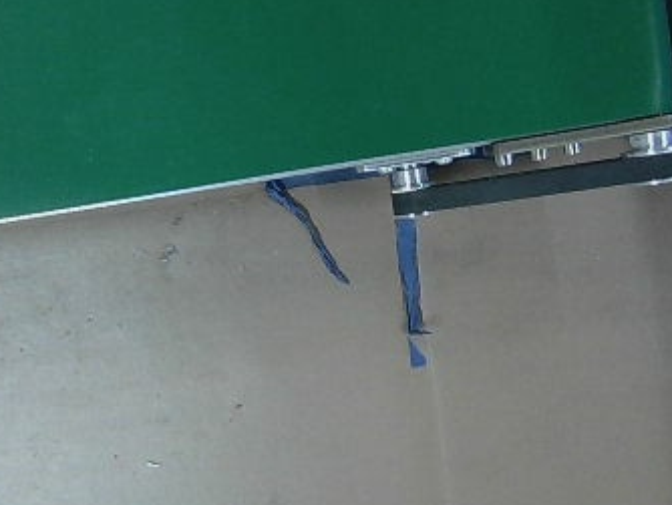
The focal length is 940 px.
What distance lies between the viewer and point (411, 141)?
38.5 cm

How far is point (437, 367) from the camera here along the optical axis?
470 millimetres

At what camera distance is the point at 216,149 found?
385 millimetres

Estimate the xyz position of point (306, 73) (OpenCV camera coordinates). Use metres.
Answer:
(-0.012, -0.074, 0.383)

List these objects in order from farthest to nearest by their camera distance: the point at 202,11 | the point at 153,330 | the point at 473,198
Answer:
the point at 153,330
the point at 473,198
the point at 202,11

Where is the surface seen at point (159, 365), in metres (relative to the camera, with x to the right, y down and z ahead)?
(-0.089, 0.057, 0.468)

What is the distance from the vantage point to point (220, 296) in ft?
1.527

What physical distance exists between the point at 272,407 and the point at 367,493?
0.213 feet

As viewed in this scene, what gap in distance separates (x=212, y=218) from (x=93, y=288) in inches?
2.74

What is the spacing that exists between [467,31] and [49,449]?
0.950 ft

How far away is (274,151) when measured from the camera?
0.385 m

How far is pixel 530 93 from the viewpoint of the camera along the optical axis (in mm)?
384

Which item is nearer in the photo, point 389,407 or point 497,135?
point 497,135

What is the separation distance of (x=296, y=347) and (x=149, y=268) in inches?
3.27

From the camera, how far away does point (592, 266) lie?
46.6 cm

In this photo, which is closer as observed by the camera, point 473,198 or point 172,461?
point 473,198

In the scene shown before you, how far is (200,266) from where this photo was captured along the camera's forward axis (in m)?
0.464

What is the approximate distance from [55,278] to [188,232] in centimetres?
7.1

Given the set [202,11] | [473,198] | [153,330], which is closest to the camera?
[202,11]

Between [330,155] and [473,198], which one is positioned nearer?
[330,155]

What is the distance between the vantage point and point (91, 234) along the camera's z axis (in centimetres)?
46.2

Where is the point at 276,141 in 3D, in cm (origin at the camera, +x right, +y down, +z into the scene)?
(-2.5, -4.6, 38.5)

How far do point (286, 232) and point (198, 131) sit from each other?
9.3cm
